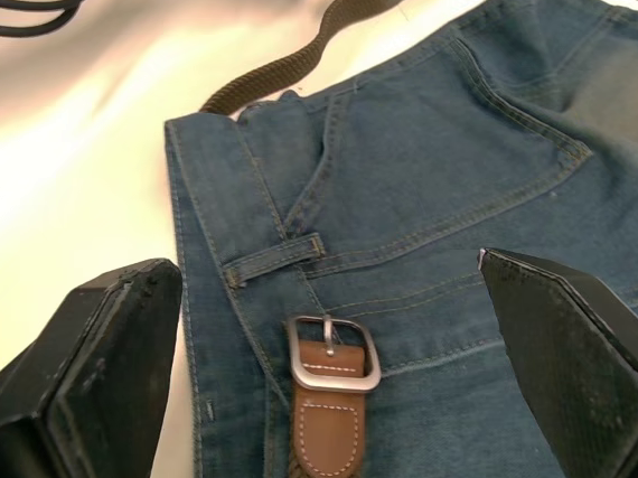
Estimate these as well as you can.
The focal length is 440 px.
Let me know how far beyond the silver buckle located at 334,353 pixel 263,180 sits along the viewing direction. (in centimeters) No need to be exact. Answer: Taking the silver buckle located at 334,353 as the reference, pixel 263,180 is farther away by 7 cm.
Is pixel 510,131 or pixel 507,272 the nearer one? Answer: Pixel 510,131 and pixel 507,272 differ in depth, and the closer of them is pixel 507,272.
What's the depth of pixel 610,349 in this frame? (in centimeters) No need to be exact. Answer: Relative to the camera, pixel 610,349 sits at a depth of 6 cm.
